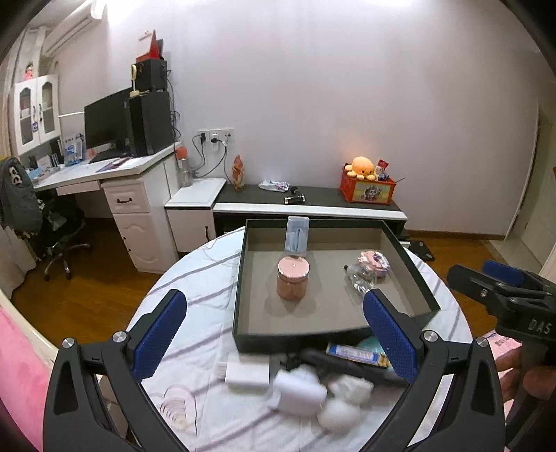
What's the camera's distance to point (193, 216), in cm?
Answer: 117.6 cm
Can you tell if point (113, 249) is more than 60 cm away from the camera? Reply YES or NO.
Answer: YES
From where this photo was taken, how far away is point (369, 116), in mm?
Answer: 1173 mm
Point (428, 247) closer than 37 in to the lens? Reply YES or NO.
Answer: NO
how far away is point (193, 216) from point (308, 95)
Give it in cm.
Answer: 101.9 cm
